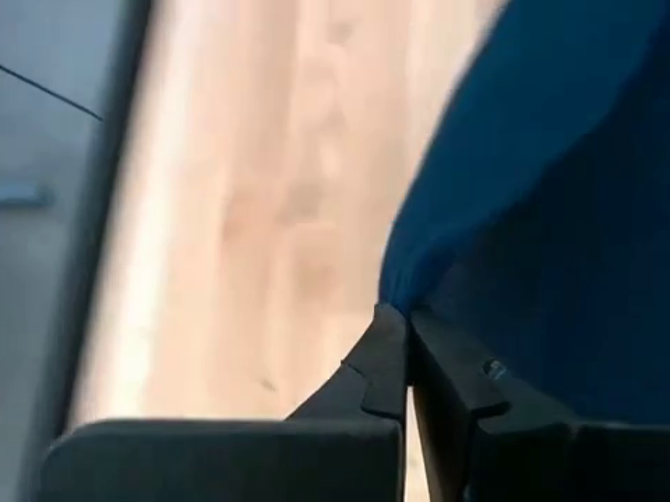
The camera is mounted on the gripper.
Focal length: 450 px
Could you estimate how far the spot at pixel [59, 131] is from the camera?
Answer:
The spot at pixel [59, 131] sits about 192.4 cm away.
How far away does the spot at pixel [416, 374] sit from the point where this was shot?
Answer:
I'd estimate 9.0 cm.
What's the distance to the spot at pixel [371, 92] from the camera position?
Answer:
I'd estimate 32.7 cm.
